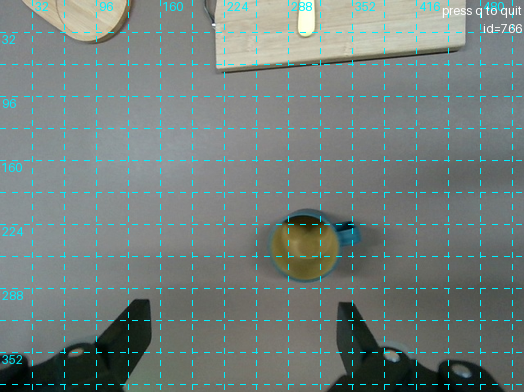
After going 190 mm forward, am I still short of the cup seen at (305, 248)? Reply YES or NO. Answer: YES
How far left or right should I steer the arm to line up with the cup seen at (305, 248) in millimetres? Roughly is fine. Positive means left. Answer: -66
